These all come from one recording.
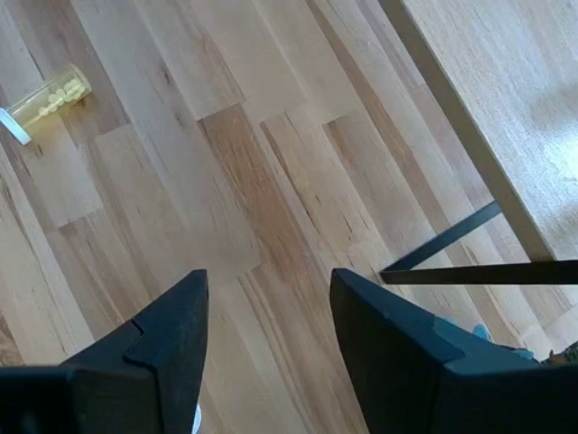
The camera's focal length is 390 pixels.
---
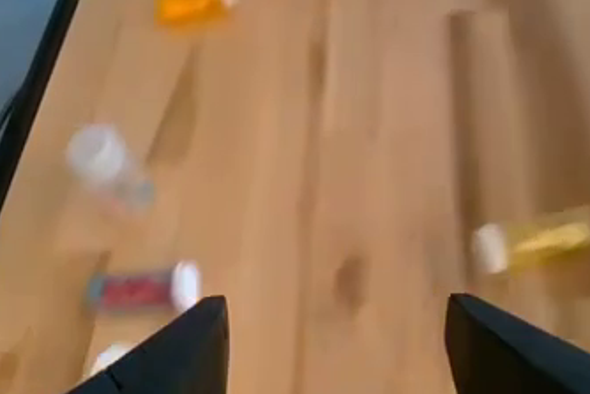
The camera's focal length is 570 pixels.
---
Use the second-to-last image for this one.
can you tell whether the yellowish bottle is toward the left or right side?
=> left
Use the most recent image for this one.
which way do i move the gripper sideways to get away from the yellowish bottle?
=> right
